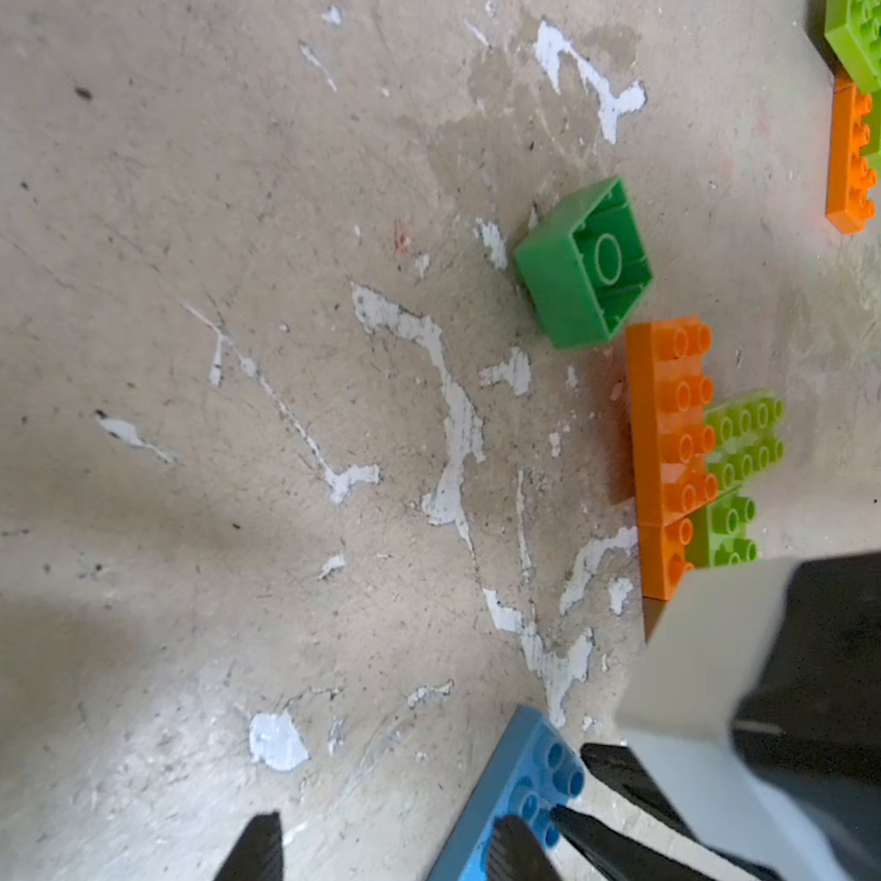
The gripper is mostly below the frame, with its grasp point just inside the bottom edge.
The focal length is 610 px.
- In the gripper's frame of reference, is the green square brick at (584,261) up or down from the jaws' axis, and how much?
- 68 mm up
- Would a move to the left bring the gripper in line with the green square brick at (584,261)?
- No
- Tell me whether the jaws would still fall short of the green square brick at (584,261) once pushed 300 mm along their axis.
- No
